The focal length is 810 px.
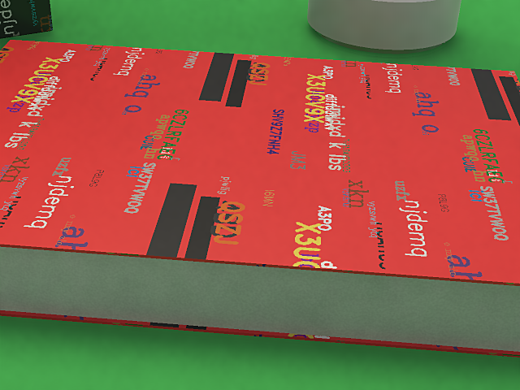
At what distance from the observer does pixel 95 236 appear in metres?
0.245

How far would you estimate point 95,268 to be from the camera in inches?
9.60

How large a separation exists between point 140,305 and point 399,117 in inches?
5.26

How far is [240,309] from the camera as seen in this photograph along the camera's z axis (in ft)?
0.813

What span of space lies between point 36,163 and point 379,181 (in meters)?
0.119

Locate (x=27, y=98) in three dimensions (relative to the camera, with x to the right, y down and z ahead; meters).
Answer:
(-0.094, -0.039, 0.324)

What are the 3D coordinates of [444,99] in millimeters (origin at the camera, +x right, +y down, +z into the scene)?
(77, -40, 336)

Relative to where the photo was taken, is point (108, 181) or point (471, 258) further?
point (108, 181)

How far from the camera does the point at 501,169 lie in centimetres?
28.8

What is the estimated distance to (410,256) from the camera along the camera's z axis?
242mm

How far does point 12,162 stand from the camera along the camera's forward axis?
0.281m

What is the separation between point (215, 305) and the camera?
0.813 feet

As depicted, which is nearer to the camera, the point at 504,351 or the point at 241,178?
the point at 504,351

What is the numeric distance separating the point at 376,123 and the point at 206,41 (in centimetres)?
17.3

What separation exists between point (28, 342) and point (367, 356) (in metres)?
0.103

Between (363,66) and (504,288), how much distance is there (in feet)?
0.512

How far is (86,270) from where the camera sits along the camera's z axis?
0.245 m

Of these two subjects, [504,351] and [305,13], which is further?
[305,13]

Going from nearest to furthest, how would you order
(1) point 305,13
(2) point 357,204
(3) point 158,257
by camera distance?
(3) point 158,257 < (2) point 357,204 < (1) point 305,13

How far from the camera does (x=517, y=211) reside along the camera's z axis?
0.265m

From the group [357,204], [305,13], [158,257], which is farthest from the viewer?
[305,13]

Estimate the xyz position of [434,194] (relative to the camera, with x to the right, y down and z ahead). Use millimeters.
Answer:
(59, 0, 272)

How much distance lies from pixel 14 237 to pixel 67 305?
27mm
